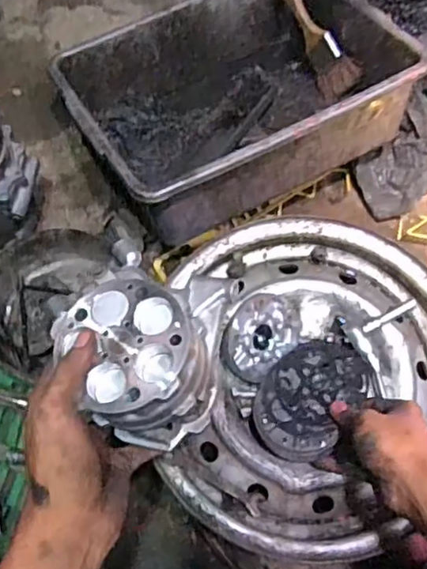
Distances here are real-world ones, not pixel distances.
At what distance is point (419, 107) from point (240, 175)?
1.033 feet

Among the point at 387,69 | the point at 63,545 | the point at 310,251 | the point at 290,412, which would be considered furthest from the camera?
the point at 387,69

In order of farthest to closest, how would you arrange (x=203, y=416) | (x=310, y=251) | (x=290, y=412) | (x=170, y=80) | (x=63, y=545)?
(x=170, y=80) > (x=310, y=251) > (x=290, y=412) > (x=203, y=416) > (x=63, y=545)

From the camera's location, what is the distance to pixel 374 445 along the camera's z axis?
51.6 centimetres

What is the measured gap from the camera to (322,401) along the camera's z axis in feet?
1.972

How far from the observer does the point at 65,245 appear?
2.572ft

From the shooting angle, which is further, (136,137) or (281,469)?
(136,137)

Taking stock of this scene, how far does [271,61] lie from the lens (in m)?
0.926

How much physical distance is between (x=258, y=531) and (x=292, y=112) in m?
0.545

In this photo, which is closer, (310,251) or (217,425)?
(217,425)

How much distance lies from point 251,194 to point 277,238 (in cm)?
7.4

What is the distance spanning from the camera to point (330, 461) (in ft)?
1.963

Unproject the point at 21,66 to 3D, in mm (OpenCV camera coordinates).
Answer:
(-277, -313, 916)

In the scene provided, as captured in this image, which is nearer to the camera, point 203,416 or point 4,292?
point 203,416

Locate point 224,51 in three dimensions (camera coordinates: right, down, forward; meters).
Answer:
(0.014, -0.319, 0.879)

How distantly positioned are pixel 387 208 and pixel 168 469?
0.473 meters

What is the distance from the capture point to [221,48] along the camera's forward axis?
875 mm

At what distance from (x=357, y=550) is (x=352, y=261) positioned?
1.011ft

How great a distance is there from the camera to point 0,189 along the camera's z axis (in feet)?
2.367

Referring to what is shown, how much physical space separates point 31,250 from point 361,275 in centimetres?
40.3

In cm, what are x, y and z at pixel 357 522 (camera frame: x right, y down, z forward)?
(14.6, 24.3, 63.1)

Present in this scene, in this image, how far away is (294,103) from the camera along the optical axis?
863mm

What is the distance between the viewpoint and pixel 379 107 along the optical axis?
738mm
